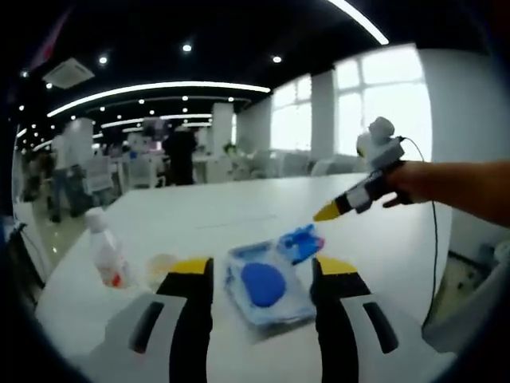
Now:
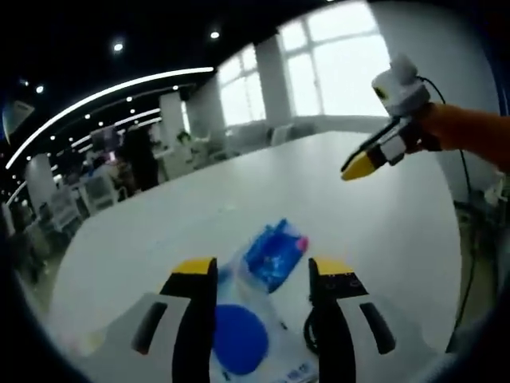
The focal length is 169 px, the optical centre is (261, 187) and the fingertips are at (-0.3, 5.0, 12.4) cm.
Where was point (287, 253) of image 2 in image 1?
[308, 245]
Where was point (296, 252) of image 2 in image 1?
[315, 247]
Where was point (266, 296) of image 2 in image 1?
[291, 264]
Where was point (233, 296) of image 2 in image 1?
[269, 260]
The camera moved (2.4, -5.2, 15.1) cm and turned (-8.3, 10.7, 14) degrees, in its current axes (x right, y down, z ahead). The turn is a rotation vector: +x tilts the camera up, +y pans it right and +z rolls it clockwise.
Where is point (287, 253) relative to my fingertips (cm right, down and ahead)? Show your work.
Match in image 1: (308, 245)
Lens distortion: small
Without the rotation = (308, 245) rotated by (8.3, -10.7, -14) degrees = (283, 209)
Shift in y = 209 − 253 = -44 px
Pixels from centre = 209 − 187 = 22 px
Depth = (focal length × move down − pixels from centre × move ahead) / shift = (169 × (-5.2) − 22 × 15.1) / (-44) = (-878.8 − 332.2) / (-44) = -1211 / (-44) = 27.5 cm
Right of the camera ≈ 4.5 cm
Down from the camera ≈ 11.4 cm
Offset = (right, down, depth) − fingertips = (4.5, 11.4, 27.5) − (-0.3, 5.0, 12.4) = (4.8, 6.4, 15.1) cm
Between the fingers? no
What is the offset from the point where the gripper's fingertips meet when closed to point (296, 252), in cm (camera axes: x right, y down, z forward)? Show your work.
Match in image 1: (315, 247)
Lens distortion: small
Without the rotation = (315, 247) rotated by (8.3, -10.7, -14) degrees = (290, 209)
Shift in y = 209 − 252 = -43 px
Pixels from centre = 209 − 187 = 22 px
Depth = (focal length × move down − pixels from centre × move ahead) / shift = (169 × (-5.2) − 22 × 15.1) / (-43) = (-878.8 − 332.2) / (-43) = -1211 / (-43) = 28.2 cm
Right of the camera ≈ 6.3 cm
Down from the camera ≈ 11.6 cm
Offset = (right, down, depth) − fingertips = (6.3, 11.6, 28.2) − (-0.3, 5.0, 12.4) = (6.6, 6.6, 15.8) cm
Between the fingers? no
